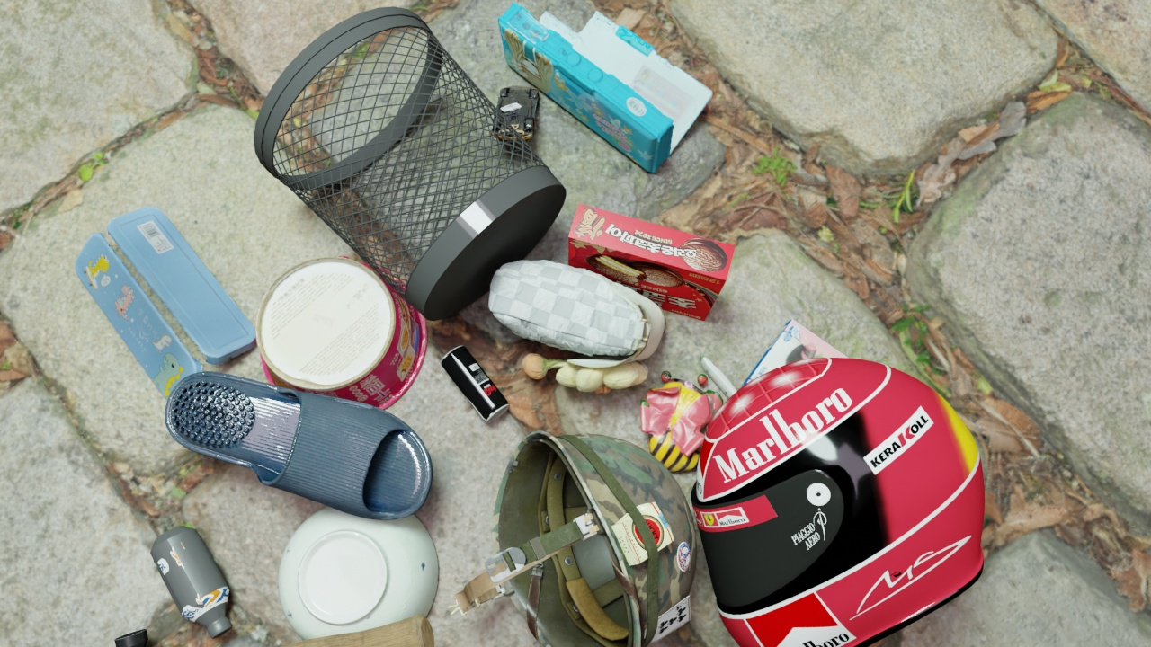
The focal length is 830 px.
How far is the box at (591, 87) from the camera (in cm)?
91.9
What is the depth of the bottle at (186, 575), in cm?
79.0
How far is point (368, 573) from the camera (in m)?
0.744
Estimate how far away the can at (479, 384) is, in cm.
85.1
